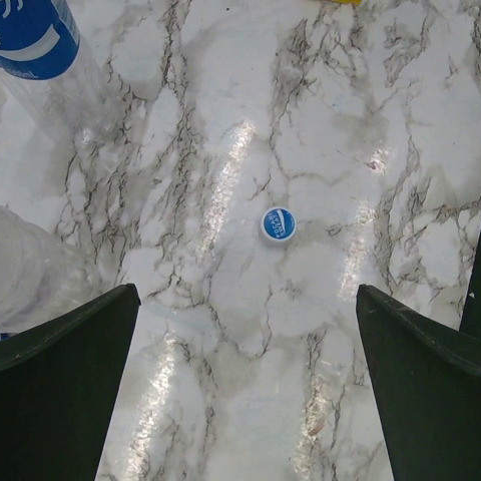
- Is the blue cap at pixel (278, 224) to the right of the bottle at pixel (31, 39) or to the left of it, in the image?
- right
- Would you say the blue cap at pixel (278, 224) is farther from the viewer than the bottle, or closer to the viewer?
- farther
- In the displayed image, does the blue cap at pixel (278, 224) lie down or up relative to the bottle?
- down
